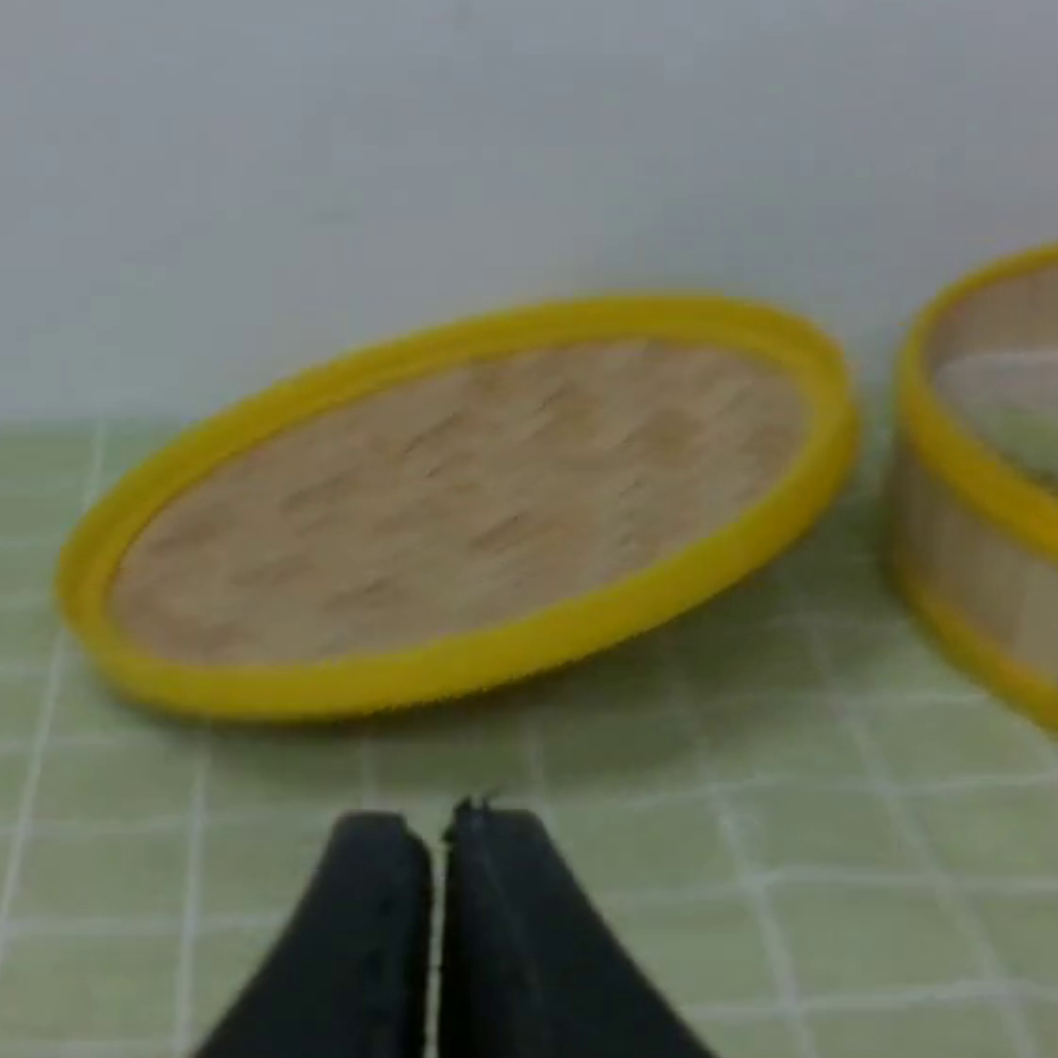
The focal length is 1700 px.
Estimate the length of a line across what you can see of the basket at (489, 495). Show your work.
Actual size ~ 24.1 cm
Opposite edges: (71, 625), (849, 392)
Size in pixels = sqrt((849 - 71)**2 + (625 - 392)**2) = 812 px
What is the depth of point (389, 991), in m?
0.090
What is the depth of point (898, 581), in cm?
54.4
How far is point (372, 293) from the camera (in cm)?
64.8
